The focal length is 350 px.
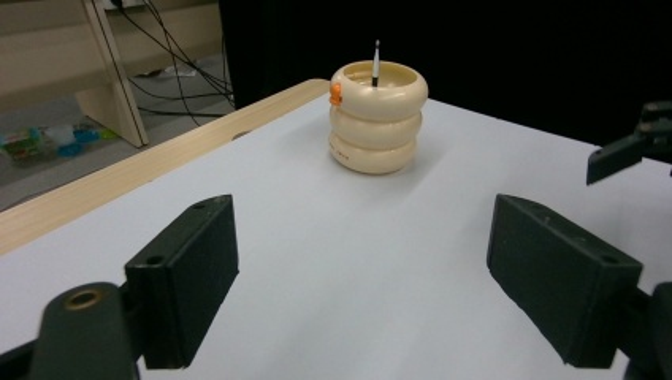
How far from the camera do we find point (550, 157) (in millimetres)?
433

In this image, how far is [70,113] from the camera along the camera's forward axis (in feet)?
6.246

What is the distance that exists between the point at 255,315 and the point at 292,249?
0.068 meters

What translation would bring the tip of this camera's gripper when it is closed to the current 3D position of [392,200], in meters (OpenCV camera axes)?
(0.048, 0.003, 0.242)

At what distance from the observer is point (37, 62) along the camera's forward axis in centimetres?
122.9

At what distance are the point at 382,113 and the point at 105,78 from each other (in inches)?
60.66

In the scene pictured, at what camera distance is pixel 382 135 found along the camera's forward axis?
0.352 metres

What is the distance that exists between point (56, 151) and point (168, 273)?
2.029 metres

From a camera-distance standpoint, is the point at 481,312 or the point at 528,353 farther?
the point at 481,312

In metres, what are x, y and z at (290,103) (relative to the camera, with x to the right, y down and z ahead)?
(-0.076, -0.146, 0.578)

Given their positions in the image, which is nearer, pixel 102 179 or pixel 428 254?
pixel 428 254

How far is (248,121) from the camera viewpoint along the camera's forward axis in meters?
0.526

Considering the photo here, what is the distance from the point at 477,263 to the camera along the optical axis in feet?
0.963

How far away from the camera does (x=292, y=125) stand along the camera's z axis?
47.3 cm

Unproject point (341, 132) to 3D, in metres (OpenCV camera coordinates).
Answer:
(0.006, -0.062, 0.368)

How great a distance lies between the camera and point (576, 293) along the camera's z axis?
7.1cm

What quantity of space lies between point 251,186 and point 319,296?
6.10 inches

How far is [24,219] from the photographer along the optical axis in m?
0.340

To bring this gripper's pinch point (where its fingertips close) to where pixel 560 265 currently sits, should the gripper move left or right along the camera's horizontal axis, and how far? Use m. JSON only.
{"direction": "right", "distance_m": 0.039}

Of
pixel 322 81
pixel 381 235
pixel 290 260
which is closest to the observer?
pixel 290 260

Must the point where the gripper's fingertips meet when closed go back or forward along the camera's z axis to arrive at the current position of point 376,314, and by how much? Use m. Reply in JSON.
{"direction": "forward", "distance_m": 0.139}

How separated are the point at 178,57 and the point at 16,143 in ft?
2.727

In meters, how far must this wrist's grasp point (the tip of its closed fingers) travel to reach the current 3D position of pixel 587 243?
0.060

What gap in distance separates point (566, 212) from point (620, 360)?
15.6 cm

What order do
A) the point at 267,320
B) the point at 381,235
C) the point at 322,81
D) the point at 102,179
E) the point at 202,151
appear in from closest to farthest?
the point at 267,320
the point at 381,235
the point at 102,179
the point at 202,151
the point at 322,81

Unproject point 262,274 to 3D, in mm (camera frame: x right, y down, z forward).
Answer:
(-59, 68, 276)

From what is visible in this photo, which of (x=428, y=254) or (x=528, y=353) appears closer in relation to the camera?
(x=528, y=353)
